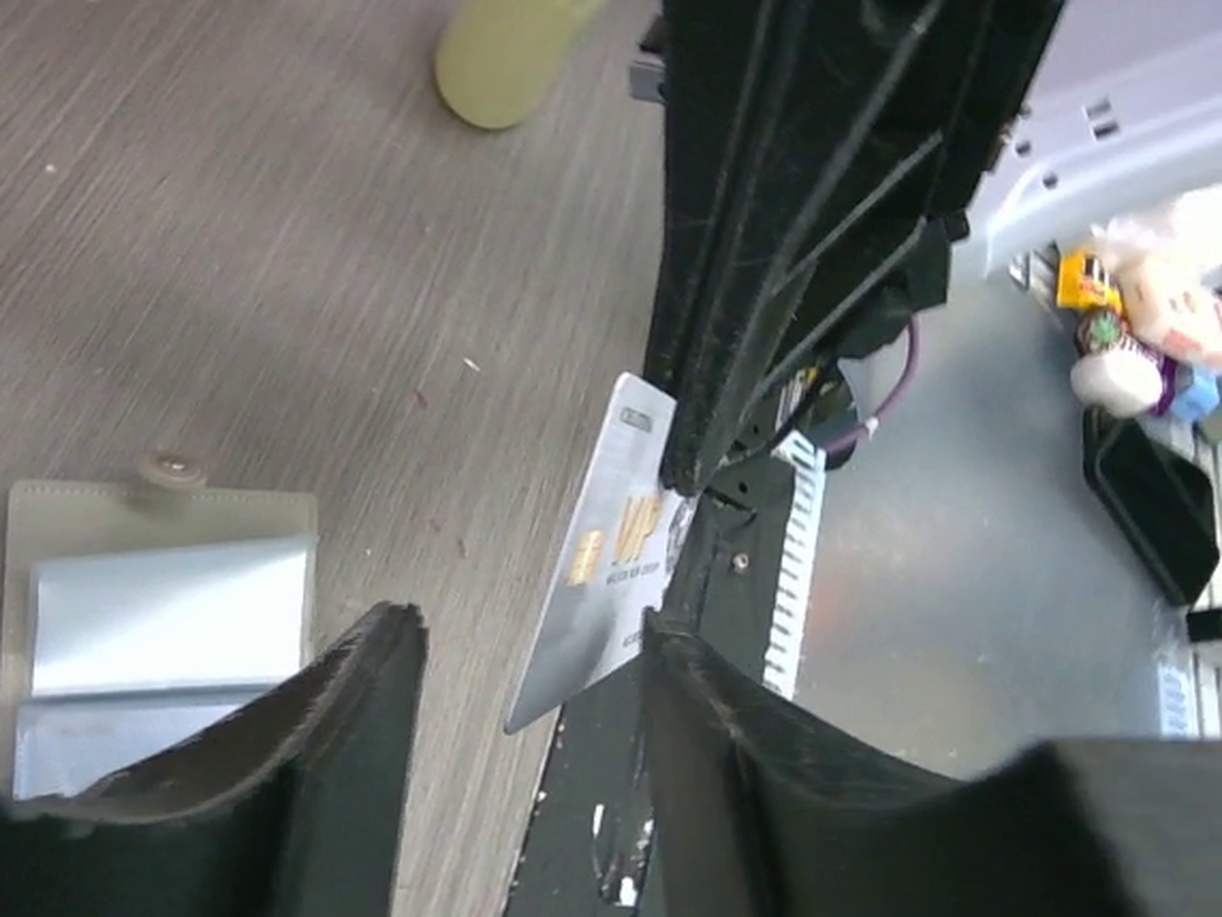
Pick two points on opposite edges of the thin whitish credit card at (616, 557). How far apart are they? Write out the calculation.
True size ≈ 5.4 cm
Opposite edges: (572, 694), (669, 398)
Size in the image = √((669 − 572)² + (694 − 398)²) = 311 px
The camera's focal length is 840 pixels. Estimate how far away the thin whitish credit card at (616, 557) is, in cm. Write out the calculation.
Distance = focal length × true size / size in the image = 840 × 5.4 / 311 = 14.6 cm
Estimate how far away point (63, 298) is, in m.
0.33
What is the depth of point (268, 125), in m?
0.40
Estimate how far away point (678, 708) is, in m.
0.11
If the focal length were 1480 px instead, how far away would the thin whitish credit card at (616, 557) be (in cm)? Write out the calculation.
Distance = focal length × true size / size in the image = 1480 × 5.4 / 311 = 25.7 cm
